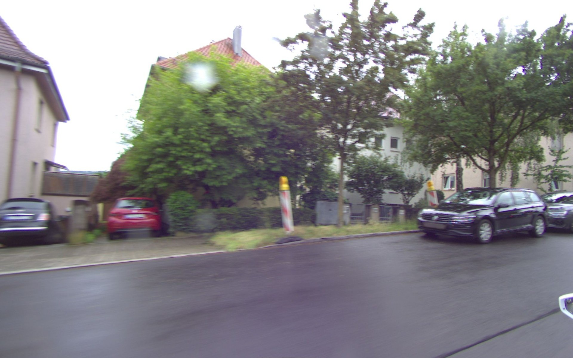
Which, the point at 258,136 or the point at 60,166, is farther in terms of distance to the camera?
the point at 60,166

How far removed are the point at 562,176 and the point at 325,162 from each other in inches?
725

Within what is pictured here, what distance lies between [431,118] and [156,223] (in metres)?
11.7

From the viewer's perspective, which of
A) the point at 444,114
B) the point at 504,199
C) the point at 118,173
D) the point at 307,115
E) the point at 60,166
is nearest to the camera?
the point at 504,199

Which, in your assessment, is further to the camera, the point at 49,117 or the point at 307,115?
the point at 49,117

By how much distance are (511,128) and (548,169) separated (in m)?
9.61

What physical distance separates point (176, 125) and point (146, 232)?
497cm

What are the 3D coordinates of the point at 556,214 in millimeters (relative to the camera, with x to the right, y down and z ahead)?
(9234, 1098, 10139)

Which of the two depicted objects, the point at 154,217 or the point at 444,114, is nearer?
the point at 154,217

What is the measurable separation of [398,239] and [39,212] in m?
10.6

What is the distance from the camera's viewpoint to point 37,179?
15630 millimetres

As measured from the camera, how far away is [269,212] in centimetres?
1196

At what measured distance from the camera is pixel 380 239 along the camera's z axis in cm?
828

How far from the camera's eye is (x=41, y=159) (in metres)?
16.3

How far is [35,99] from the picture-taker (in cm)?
1352

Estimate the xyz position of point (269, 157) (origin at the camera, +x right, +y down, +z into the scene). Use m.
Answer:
(-0.76, -0.90, 11.48)

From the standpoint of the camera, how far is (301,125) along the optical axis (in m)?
11.1

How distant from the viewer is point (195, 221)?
34.7 feet

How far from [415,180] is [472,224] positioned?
13.1m

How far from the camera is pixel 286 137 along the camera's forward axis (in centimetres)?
1315

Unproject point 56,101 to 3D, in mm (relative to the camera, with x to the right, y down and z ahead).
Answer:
(-13268, -4384, 16762)

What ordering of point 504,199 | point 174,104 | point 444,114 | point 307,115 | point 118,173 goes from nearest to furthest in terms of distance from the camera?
point 504,199 → point 174,104 → point 307,115 → point 118,173 → point 444,114

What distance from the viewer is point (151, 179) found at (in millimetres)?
10659
